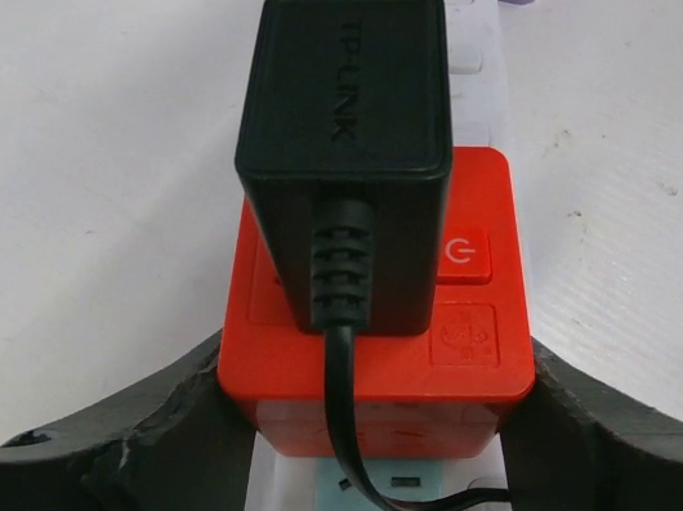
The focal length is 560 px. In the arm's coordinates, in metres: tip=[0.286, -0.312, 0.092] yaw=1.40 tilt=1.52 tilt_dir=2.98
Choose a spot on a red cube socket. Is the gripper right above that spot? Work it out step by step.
Red cube socket: pixel (442, 381)
Going straight down, the gripper lands at: (379, 333)
Error right in the picture ~ 0.015 m
Error up in the picture ~ -0.032 m
Picture right, in the arm's axes = (cos(yaw), sin(yaw)) = (cos(1.40), sin(1.40)) = (0.170, 0.985)
Picture up, in the arm's axes = (-sin(yaw), cos(yaw)) = (-0.985, 0.170)
Move = error right * picture right + error up * picture up = 0.015 * (0.170, 0.985) + (-0.032) * (-0.985, 0.170) = (0.034, 0.009) m
Goal = tip + move = (0.286, -0.312) + (0.034, 0.009) = (0.320, -0.303) m
Length of the move = sqrt(0.034**2 + 0.009**2) = 0.035 m
Lined up (within 0.02 m)? 0.035 >= 0.02, so no
